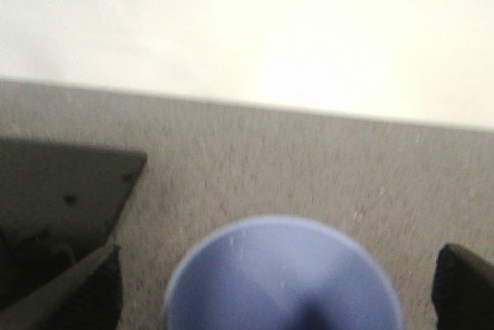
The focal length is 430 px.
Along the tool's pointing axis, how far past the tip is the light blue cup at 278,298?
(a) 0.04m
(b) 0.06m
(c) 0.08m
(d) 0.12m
b
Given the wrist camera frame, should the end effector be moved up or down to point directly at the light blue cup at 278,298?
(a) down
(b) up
a
